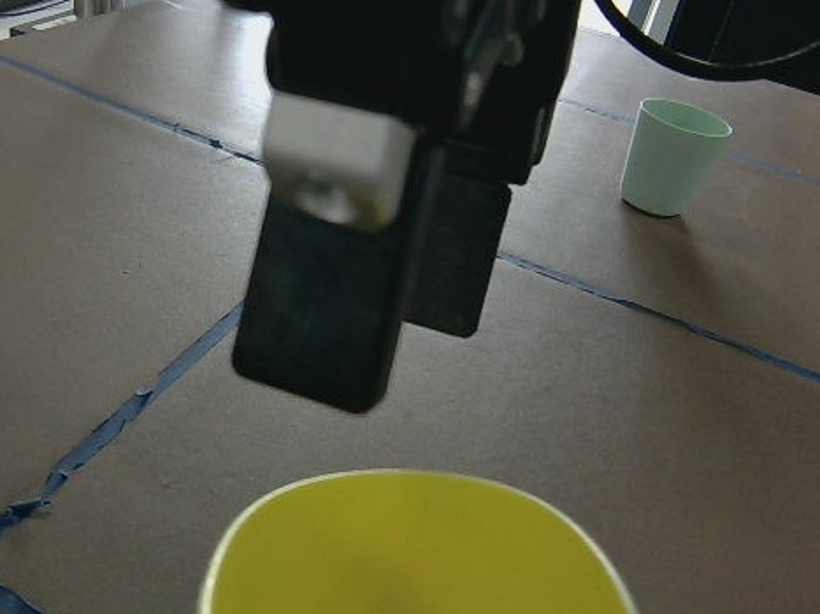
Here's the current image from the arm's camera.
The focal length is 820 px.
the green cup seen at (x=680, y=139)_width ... 0.07 meters
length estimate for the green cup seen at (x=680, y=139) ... 0.10 meters
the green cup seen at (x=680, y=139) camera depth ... 0.66 meters
